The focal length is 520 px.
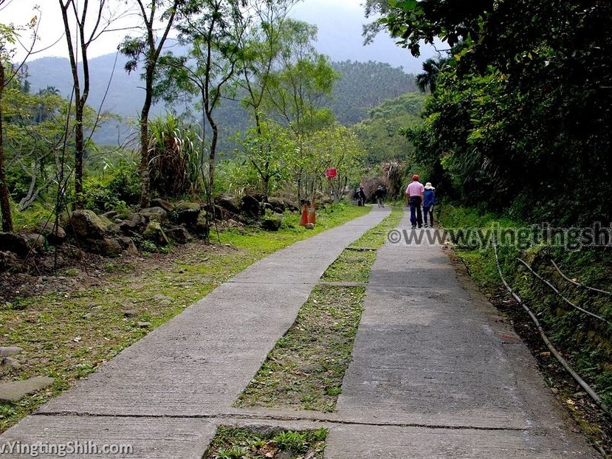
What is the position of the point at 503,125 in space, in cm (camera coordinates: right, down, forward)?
(315, -166, 826)

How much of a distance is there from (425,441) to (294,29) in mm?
26247

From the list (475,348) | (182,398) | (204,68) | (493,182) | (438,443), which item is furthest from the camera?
(204,68)

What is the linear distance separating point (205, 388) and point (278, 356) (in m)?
0.91

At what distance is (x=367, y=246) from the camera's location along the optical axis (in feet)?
37.7

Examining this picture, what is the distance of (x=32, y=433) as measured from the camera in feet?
10.1

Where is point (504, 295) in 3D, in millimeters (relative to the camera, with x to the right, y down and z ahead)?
(2701, 898, 7037)

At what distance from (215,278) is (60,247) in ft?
7.16

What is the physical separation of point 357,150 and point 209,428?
3241cm

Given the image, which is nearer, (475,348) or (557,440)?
(557,440)

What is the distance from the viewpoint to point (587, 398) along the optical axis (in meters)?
3.70

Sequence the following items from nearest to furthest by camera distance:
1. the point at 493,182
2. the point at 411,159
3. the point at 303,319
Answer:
1. the point at 303,319
2. the point at 493,182
3. the point at 411,159

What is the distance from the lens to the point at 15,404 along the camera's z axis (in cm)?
345

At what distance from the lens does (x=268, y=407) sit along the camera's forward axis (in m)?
3.44

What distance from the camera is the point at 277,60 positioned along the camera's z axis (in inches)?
1119

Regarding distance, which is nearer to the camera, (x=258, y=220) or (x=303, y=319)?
(x=303, y=319)

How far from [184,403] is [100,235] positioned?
5197 mm

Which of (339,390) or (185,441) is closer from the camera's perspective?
(185,441)

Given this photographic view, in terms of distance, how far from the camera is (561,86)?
6.55m

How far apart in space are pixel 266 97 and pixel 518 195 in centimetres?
2368

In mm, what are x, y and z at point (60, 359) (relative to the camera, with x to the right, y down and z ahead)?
(-1991, 1053, 4313)

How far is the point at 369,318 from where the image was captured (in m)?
5.63

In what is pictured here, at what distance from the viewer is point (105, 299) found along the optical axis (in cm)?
615
